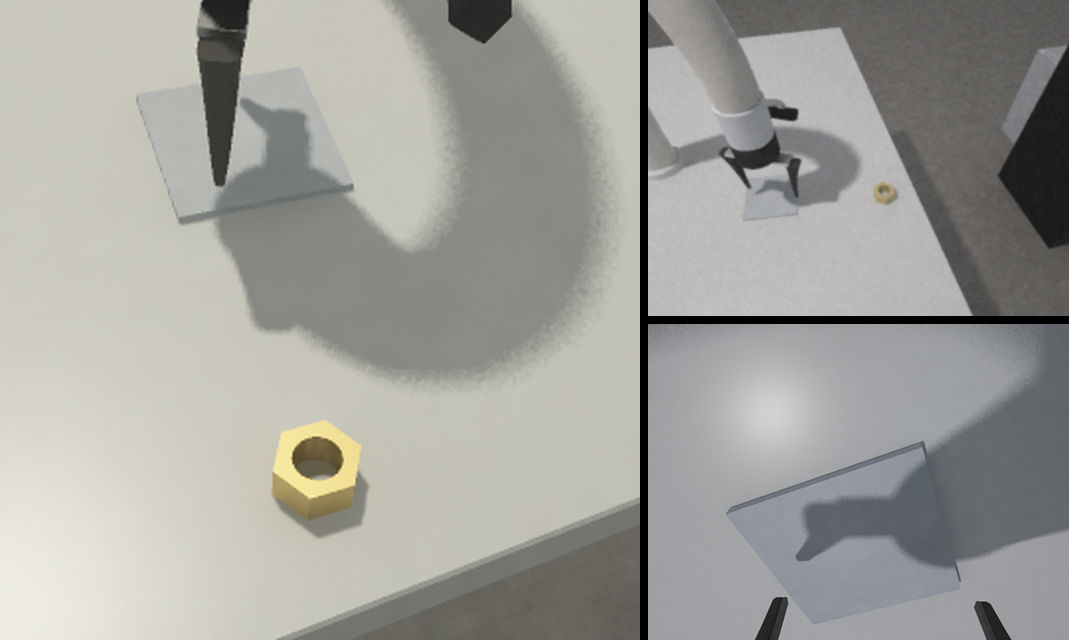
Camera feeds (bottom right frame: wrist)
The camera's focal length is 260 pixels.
Let me know the depth of the tile at (x=854, y=538). Roughly is fine. Say it as you would aloud.
Fourteen centimetres.
quick q: point (x=969, y=469) farther from cam than point (x=872, y=621)? Answer yes or no.
No.
Estimate how far from the lens point (x=1039, y=391) is. Roughly is fine. Say it as you would aloud.
Eleven centimetres.
Estimate the true distance between the tile at (x=854, y=538) and point (x=1004, y=601). Roughly is fine. Say it as you would aloud.
Twelve centimetres.
What's the camera's distance to point (x=1038, y=583)? Roughly is fine. Say it as you would aloud.
Seventeen centimetres.
Could you estimate how far point (x=1004, y=601) is from the camera? Roughly is fine. Say it as you would aloud.
Eighteen centimetres.
